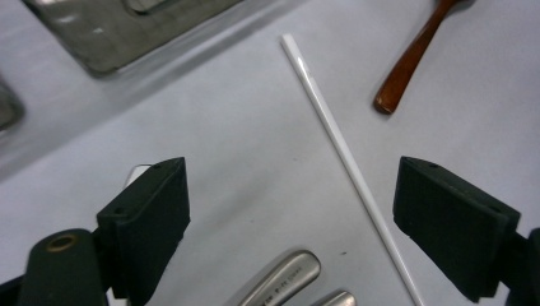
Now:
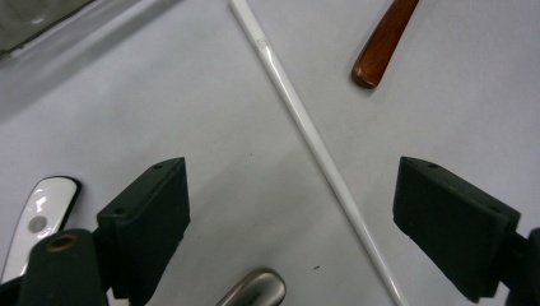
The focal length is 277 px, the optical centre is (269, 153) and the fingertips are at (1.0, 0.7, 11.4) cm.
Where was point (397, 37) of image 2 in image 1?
[409, 77]
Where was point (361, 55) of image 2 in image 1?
[381, 88]
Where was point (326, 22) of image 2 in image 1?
[354, 61]
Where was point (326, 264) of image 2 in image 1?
[352, 251]
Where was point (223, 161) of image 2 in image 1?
[273, 163]
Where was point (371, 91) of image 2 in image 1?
[388, 116]
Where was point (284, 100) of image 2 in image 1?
[321, 118]
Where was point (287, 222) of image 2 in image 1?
[321, 214]
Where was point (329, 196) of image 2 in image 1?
[355, 197]
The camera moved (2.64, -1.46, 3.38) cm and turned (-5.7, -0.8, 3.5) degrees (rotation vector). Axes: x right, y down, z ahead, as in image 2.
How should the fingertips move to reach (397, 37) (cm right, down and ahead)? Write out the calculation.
Match in image 1: (409, 77)
Lens distortion: small
Corrected for the turn = (409, 77) rotated by (5.7, 0.8, -3.5) degrees = (413, 37)
Parallax in x = 413 - 397 = 16 px
Pixels from centre = 413 - 269 = 144 px
Depth = (focal length · move right - pixels from centre · move ahead) / parallax = (277 · 2.64 - 144 · 3.38) / 16 = (731.28 - 486.72) / 16 = 244.56 / 16 = 15.3 cm
Right of the camera = (x - centre x) · depth / focal length = (397 - 269) · 15.3 / 277 = 7.1 cm
Down from the camera = (y - centre y) · depth / focal length = (37 - 153) · 15.3 / 277 = -6.4 cm
Offset = (right, down, depth) - fingertips = (7.1, -6.4, 15.3) - (1.0, 0.7, 11.4) = (6.1, -7.1, 3.9) cm
Is that point where the fingertips would close? no
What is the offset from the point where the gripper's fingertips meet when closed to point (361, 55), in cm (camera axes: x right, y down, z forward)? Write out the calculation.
Match in image 1: (381, 88)
Lens distortion: small
Corrected for the turn = (381, 88) rotated by (5.7, 0.8, -3.5) degrees = (384, 50)
Parallax in x = 384 - 361 = 23 px
Pixels from centre = 384 - 269 = 115 px
Depth = (focal length · move right - pixels from centre · move ahead) / parallax = (277 · 2.64 - 115 · 3.38) / 23 = (731.28 - 388.7) / 23 = 342.58 / 23 = 14.9 cm
Right of the camera = (x - centre x) · depth / focal length = (361 - 269) · 14.9 / 277 = 4.9 cm
Down from the camera = (y - centre y) · depth / focal length = (55 - 153) · 14.9 / 277 = -5.3 cm
Offset = (right, down, depth) - fingertips = (4.9, -5.3, 14.9) - (1.0, 0.7, 11.4) = (3.9, -6.0, 3.5) cm
Is that point where the fingertips would close? no
